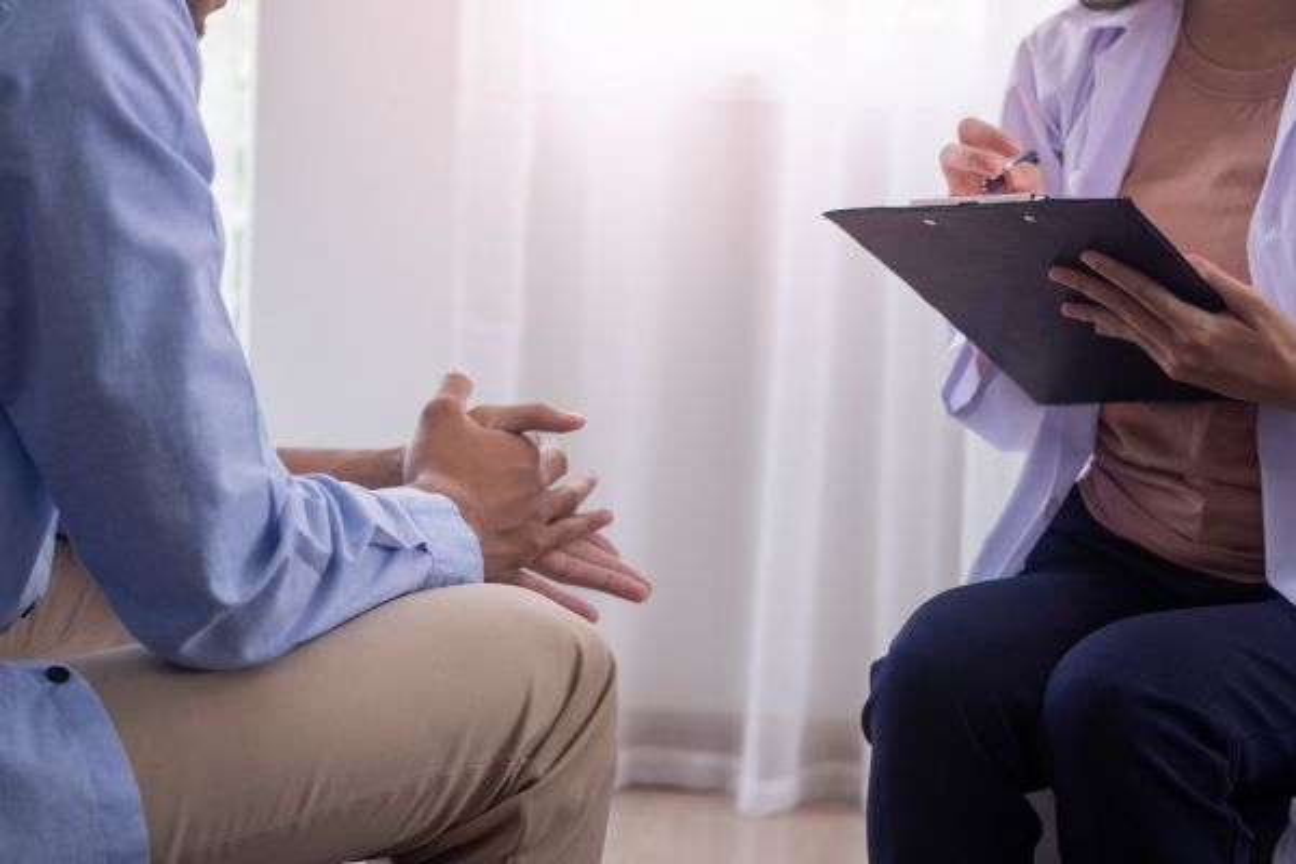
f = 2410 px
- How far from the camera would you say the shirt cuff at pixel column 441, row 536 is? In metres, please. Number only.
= 1.54
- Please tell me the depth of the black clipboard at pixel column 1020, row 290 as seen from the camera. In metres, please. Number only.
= 1.70
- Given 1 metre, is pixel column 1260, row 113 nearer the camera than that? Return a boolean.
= false
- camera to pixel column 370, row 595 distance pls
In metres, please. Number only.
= 1.47
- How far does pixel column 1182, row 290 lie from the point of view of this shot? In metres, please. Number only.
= 1.63
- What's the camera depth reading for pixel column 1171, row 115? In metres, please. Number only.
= 1.90
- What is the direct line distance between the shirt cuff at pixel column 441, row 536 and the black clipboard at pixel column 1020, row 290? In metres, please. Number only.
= 0.46
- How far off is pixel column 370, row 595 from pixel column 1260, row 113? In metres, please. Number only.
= 0.82
